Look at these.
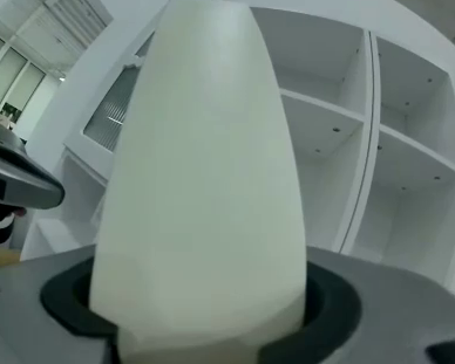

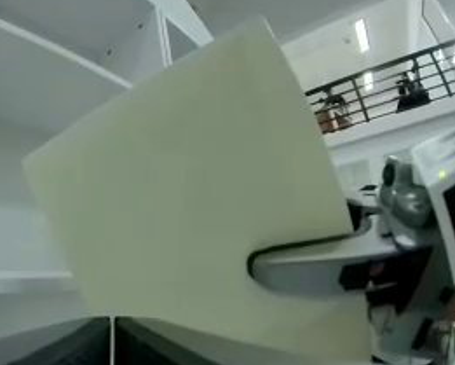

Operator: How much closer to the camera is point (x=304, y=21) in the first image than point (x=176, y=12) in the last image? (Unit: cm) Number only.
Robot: 95.0
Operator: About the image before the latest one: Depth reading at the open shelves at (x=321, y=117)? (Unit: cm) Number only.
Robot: 34.0
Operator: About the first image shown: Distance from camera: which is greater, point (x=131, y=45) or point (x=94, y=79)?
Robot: point (x=94, y=79)
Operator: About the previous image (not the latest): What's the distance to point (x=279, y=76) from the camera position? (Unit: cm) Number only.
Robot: 58.9
